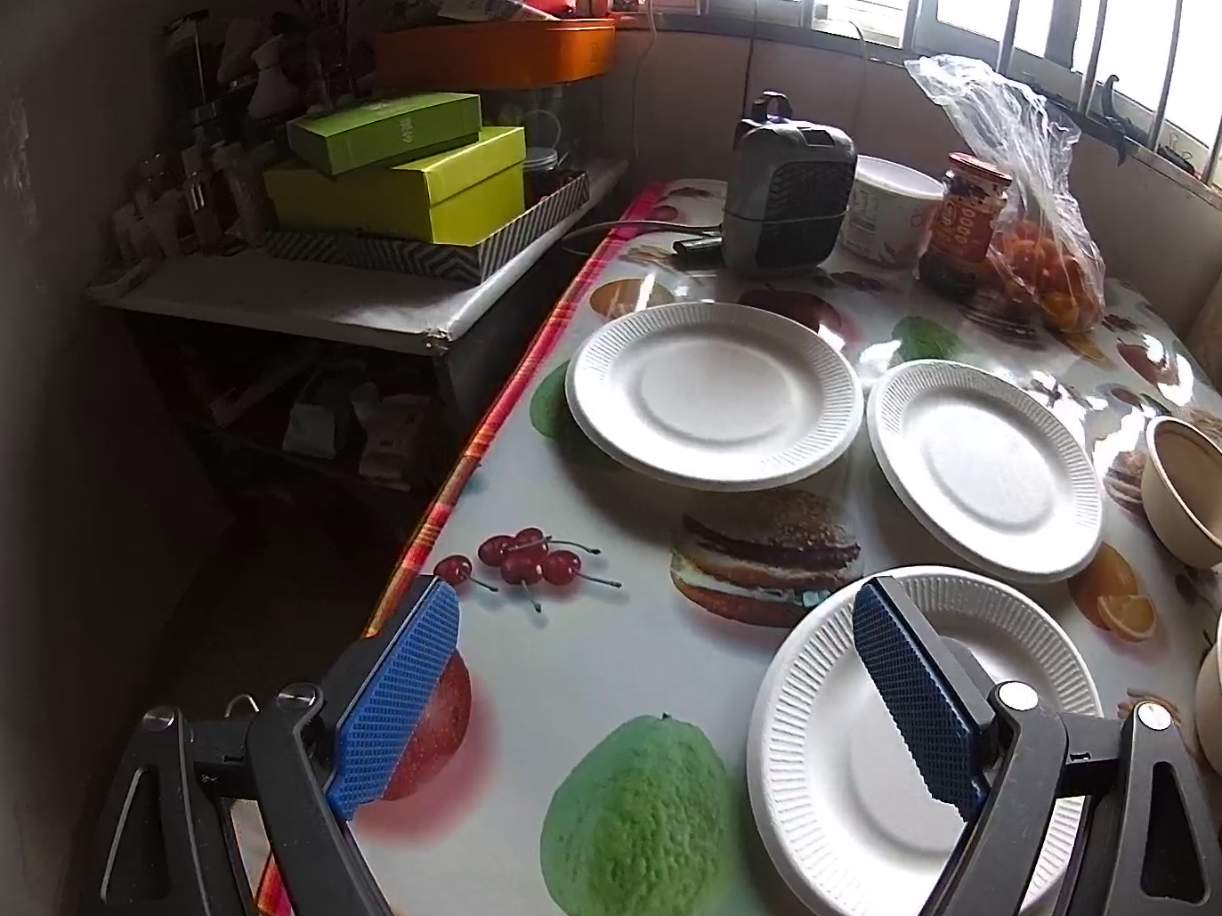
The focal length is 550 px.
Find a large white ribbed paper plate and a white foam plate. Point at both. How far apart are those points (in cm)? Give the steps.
Large white ribbed paper plate: at (716, 396), depth ~ 33.0 cm
White foam plate: at (983, 465), depth ~ 29.0 cm
Difference across the image ~ 16.8 cm
Depth difference = 33.0 - 29.0 = 4.0 cm
Distance = sqrt(difference across the image**2 + depth difference**2) = sqrt(16.8**2 + 4.0**2) = 17.3 cm
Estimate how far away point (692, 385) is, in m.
0.337
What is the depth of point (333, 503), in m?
0.821
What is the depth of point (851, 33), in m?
0.543
